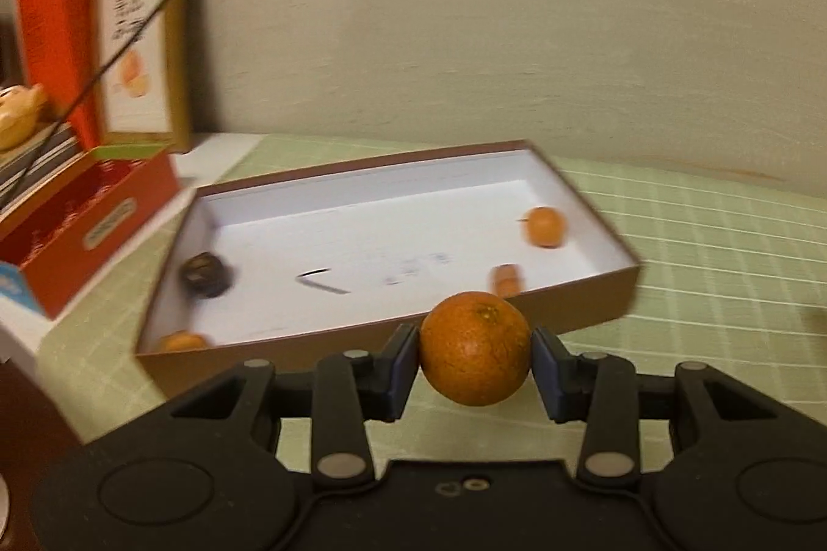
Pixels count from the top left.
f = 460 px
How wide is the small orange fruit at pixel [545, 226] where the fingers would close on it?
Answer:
My estimate is 3.4 cm.
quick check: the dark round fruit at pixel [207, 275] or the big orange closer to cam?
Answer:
The big orange.
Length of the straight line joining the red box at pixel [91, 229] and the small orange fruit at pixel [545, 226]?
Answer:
Roughly 41.7 cm in a straight line.
